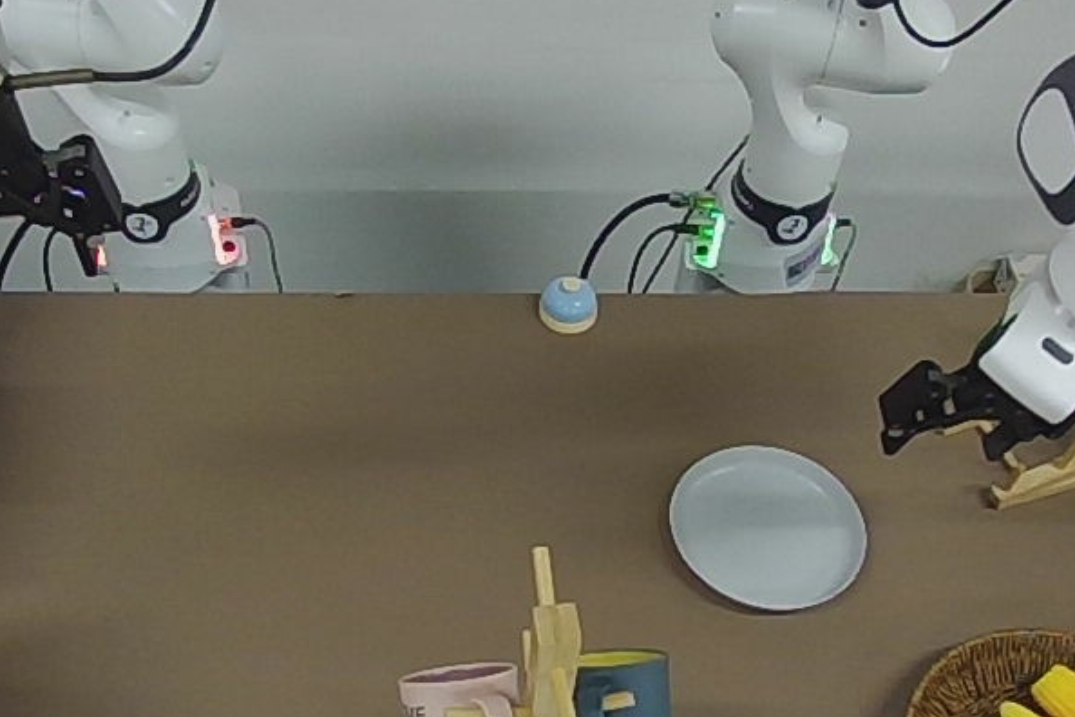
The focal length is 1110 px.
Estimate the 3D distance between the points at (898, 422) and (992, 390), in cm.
7.5
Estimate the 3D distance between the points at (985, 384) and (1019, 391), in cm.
8.6
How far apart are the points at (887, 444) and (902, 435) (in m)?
0.018
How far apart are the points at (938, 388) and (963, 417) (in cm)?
4.5
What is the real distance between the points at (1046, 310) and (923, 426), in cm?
15.3
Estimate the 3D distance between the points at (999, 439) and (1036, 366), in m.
0.204
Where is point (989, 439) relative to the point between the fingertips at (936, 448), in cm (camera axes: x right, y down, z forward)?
4.4, -0.8, 0.1
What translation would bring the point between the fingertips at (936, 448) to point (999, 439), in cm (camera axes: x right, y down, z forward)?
4.7, -0.7, -1.3
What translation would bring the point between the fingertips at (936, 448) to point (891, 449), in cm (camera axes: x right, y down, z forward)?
-4.6, 0.2, -2.2
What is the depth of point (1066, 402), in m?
0.714
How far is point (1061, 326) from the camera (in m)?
0.724
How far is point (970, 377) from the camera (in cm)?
81.8
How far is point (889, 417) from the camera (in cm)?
86.1
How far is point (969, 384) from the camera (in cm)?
82.1
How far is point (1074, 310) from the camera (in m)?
0.712
